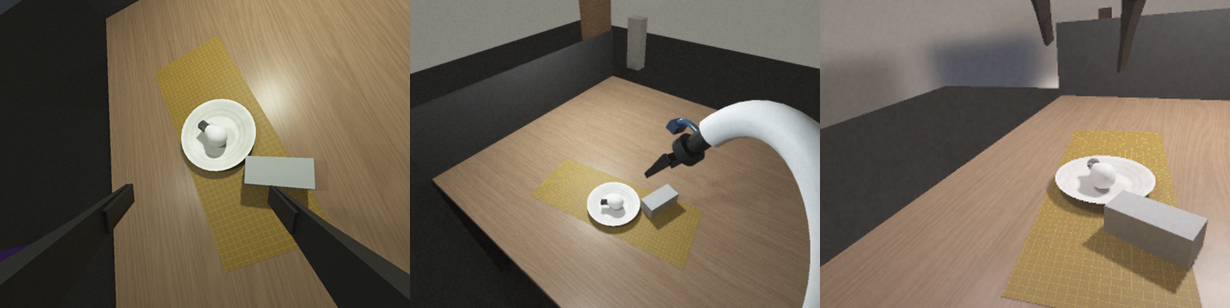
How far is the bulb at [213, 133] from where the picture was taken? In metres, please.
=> Approx. 0.359 m.
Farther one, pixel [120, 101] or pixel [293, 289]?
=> Pixel [120, 101].
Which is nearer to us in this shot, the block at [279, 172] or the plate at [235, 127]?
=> The block.
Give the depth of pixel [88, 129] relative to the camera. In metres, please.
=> Approx. 1.842 m.
